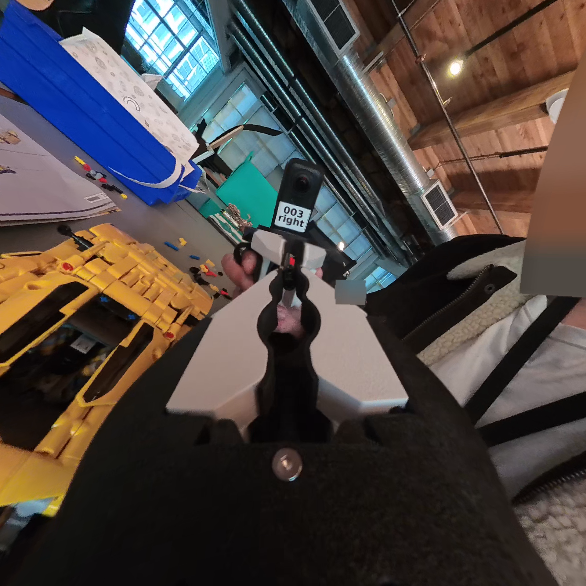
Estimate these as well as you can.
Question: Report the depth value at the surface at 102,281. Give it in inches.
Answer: Approximately 5.4 in.

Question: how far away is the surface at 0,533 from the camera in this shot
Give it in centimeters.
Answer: Approximately 7.9 cm.

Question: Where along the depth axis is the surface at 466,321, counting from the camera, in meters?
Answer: Approximately 0.276 m.

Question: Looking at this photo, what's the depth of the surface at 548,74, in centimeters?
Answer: Approximately 218.2 cm.

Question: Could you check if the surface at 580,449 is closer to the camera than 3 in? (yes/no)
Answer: No.

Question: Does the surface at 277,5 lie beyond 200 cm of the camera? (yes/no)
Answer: Yes.

